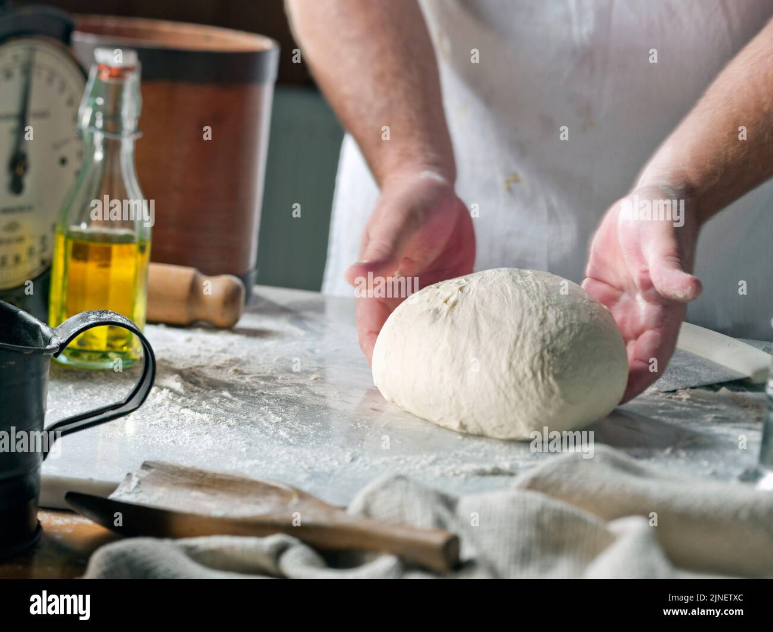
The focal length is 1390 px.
Width-wise, the glass oil bottle comes in at 0.08 m.
In the real world, the longest dimension of the wooden barrel is about 0.29 m.
The real-world length of the ball of bread dough comes to approximately 0.20 m.
The real-world length of the glass oil bottle comes to approximately 0.29 m.
